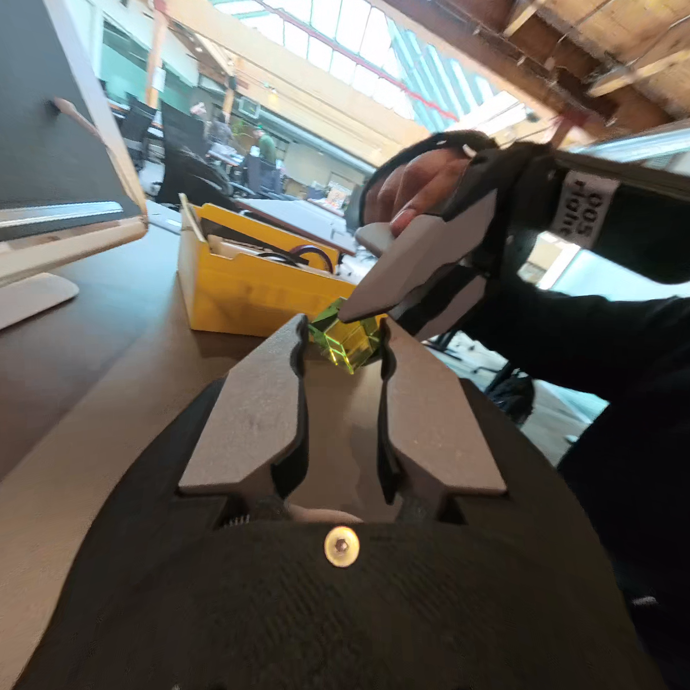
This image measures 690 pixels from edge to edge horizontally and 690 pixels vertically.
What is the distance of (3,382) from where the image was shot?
18.6 cm

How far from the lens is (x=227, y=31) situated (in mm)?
4872

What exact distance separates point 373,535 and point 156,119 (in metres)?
4.537

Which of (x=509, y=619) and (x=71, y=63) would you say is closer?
(x=509, y=619)

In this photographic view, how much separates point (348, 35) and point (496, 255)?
21.096 feet

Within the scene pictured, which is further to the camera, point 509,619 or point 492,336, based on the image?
point 492,336

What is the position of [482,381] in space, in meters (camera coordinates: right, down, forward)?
(1.438, 0.384, 3.020)

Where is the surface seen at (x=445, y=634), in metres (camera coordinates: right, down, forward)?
(0.014, 0.041, 0.041)

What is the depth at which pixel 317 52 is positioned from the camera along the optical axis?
194.71 inches

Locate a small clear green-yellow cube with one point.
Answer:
(347, 341)

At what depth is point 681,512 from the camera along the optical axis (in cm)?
24.5

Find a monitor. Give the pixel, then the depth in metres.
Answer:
[56, 149], 0.206 metres

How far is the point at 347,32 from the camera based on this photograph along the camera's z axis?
4.455 meters

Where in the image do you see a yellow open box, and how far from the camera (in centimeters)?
(261, 284), 31.7 centimeters

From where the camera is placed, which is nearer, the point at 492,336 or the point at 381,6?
the point at 492,336

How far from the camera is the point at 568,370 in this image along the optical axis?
1.199ft

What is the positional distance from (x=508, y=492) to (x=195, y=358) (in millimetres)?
288

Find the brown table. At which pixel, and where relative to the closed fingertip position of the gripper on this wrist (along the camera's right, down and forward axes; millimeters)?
[112,336], offset (-211, 7, 111)

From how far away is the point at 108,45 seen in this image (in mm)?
4696

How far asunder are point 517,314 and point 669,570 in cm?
26.1

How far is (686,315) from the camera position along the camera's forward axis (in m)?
0.302
